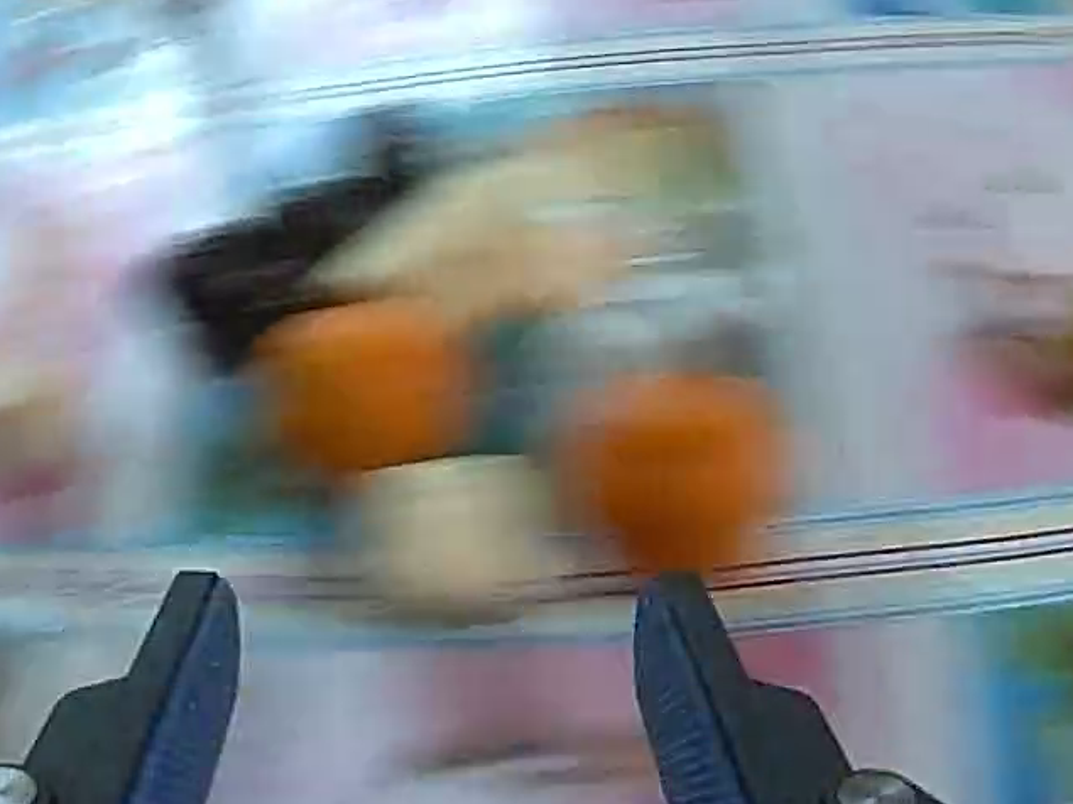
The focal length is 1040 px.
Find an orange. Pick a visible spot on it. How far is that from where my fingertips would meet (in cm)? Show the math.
Where the fingertips would meet: at (440, 625), depth ~ 12.9 cm
Orange: at (372, 380), depth ~ 18.0 cm
Ahead = object depth - fingertip depth = 18.0 - 12.9 = 5.1 cm
Right of the fingertips ~ -1.1 cm
Down from the fingertips ~ -2.9 cm
Total distance = sqrt(ahead**2 + right**2 + down**2) = sqrt(5.1**2 + (-1.1)**2 + (-2.9)**2) = 6.0 cm
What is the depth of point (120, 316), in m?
0.244
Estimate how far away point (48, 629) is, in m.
0.194
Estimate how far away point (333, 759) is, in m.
0.168
